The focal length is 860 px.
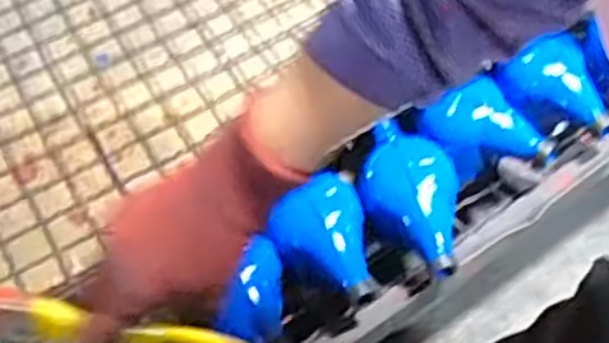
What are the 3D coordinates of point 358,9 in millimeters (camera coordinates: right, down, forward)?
(27, -81, 427)

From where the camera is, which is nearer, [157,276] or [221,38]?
[157,276]

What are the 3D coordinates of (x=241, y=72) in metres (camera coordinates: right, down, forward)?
(-0.060, -0.096, 0.836)

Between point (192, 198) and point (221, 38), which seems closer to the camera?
point (192, 198)

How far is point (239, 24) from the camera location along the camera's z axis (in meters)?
0.875

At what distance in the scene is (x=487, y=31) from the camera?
16.92 inches

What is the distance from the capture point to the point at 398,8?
407mm

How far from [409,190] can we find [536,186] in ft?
0.426

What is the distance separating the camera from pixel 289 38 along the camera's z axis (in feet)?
2.793

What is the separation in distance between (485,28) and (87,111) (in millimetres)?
493

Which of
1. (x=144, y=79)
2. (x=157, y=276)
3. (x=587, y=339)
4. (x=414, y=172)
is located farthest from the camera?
(x=144, y=79)

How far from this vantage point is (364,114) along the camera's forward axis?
469 millimetres

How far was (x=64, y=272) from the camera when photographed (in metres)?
0.716

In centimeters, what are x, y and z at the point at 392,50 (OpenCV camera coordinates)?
(4.3, -5.9, 41.8)

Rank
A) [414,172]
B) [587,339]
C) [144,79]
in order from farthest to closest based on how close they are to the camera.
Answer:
1. [144,79]
2. [414,172]
3. [587,339]

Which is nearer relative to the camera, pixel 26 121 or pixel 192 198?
pixel 192 198

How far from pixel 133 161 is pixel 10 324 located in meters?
0.300

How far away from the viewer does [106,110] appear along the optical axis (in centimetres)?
82.2

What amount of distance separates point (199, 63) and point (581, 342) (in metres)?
0.567

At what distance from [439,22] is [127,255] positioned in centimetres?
21.2

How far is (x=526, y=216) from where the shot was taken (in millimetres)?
779

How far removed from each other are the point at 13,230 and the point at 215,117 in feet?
0.660

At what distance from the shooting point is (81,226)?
74.0 centimetres
